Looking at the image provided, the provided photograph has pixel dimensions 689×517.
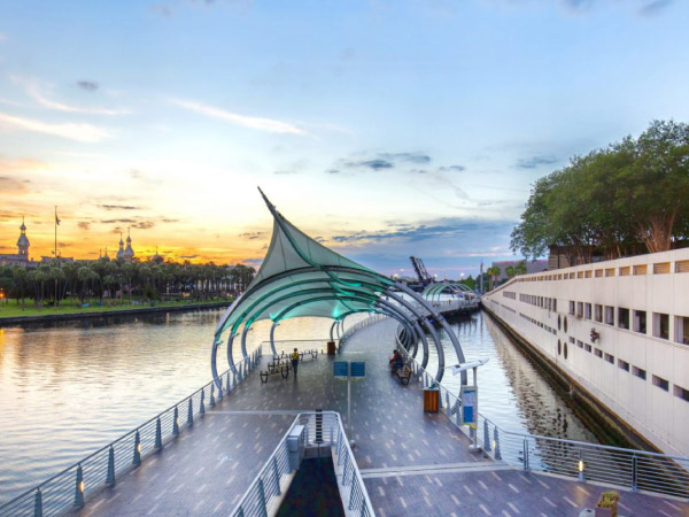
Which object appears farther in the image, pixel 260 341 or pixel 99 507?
pixel 260 341

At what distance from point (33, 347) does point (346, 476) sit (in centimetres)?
4426

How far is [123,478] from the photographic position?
11.7 m

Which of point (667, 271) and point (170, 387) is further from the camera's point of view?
point (170, 387)

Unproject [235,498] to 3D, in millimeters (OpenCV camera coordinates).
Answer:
(-2278, 5020, 10757)

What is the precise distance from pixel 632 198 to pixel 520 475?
27.7m

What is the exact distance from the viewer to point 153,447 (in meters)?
14.1

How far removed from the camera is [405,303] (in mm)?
23874

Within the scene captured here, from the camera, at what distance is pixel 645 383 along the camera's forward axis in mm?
17011

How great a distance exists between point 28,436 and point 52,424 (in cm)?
168

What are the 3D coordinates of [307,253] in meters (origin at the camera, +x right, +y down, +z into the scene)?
(-1.43, -0.19, 19.62)

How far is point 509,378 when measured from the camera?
33.3 meters

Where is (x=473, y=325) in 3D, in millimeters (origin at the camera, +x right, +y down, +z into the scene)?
(19204, 10029, 77532)

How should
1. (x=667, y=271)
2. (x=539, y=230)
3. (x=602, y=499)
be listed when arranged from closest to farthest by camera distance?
(x=602, y=499)
(x=667, y=271)
(x=539, y=230)

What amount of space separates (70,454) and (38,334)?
43.6 m

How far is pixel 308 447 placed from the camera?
13204 mm

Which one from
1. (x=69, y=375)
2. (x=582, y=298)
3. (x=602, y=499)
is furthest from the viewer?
(x=69, y=375)

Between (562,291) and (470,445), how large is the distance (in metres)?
21.0

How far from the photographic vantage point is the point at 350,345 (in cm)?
4034

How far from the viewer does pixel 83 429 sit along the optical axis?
70.0 ft

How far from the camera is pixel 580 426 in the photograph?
880 inches

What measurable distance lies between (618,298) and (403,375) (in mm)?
9616

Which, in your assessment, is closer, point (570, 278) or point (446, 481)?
point (446, 481)
